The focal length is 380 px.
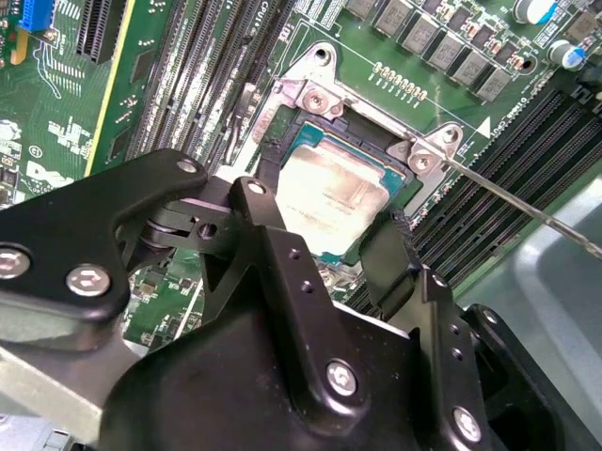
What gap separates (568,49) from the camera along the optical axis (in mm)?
116

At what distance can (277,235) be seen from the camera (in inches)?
3.47

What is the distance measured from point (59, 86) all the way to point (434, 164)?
0.463ft

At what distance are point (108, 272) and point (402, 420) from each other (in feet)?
0.195

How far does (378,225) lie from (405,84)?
0.053 meters

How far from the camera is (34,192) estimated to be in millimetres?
160

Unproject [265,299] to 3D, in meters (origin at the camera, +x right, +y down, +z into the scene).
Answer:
(-0.007, 0.016, 0.078)

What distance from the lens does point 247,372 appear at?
6.2 cm

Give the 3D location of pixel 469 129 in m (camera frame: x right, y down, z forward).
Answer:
(0.064, -0.035, 0.139)

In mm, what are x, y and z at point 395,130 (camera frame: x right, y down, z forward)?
(34, -33, 133)

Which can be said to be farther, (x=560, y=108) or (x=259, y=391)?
(x=560, y=108)

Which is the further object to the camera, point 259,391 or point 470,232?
point 470,232

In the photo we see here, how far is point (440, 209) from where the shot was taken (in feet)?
0.520

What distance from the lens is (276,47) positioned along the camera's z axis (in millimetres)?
123

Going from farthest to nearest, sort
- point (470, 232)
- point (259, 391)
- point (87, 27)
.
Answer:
point (470, 232)
point (87, 27)
point (259, 391)

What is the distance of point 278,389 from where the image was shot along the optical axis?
63 mm

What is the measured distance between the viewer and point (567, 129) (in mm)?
134

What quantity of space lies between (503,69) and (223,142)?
0.333 ft

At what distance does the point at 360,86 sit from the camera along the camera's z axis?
0.429ft

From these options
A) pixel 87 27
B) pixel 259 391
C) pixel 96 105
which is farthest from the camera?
pixel 96 105

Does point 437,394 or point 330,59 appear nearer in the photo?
point 437,394

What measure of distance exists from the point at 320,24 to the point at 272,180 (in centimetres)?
5.3

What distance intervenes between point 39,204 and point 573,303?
0.171m
